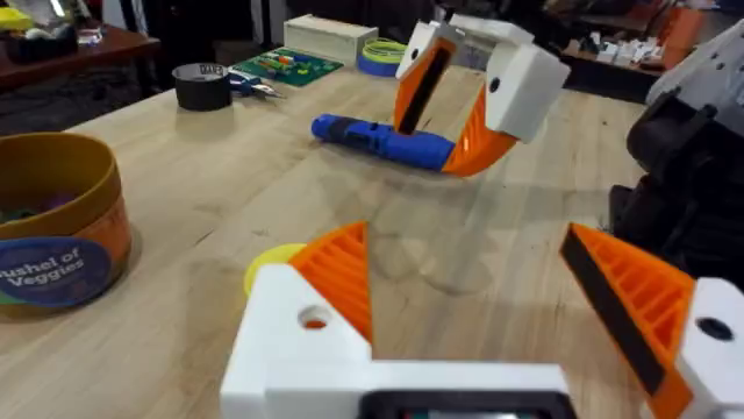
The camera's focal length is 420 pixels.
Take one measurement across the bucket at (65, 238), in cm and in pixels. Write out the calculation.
Actual size ≈ 15.2 cm
Edge pixels: (65, 134), (65, 307)
Size in the image = 307 - 134 = 173 px
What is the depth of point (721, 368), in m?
0.128
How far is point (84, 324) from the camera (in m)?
0.332
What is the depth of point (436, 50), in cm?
36.6
